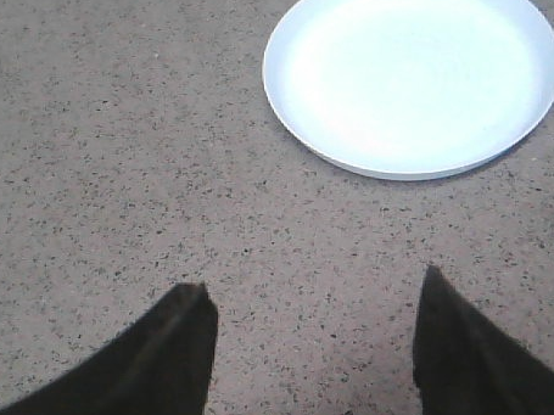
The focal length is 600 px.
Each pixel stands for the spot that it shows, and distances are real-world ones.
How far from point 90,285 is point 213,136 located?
117mm

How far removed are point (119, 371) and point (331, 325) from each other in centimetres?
22.6

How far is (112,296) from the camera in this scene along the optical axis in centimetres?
33.2

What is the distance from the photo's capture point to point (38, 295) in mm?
340

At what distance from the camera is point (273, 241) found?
1.100 feet

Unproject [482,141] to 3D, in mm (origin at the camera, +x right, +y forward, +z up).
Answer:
(121, 344, 39)

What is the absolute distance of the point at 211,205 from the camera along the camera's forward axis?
1.165 feet

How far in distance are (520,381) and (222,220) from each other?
275mm

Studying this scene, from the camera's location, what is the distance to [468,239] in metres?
0.317

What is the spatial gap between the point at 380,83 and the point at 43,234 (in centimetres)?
22.6

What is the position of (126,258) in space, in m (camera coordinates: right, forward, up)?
(-0.085, 0.344, -0.029)

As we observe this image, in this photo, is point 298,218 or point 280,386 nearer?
point 280,386

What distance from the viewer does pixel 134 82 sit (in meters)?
0.423

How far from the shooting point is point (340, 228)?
33.3cm

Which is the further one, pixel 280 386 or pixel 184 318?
pixel 280 386

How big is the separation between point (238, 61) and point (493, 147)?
0.186m

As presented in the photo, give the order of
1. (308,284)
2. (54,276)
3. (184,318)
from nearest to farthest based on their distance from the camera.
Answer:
(184,318) → (308,284) → (54,276)

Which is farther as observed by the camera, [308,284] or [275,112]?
[275,112]

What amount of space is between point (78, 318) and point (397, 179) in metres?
0.188

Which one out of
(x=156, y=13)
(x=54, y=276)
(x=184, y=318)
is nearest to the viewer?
(x=184, y=318)

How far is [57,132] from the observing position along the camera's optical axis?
16.01 inches

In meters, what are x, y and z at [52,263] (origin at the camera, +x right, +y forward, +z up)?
(-0.126, 0.350, -0.031)

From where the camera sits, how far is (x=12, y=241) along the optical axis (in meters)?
0.363
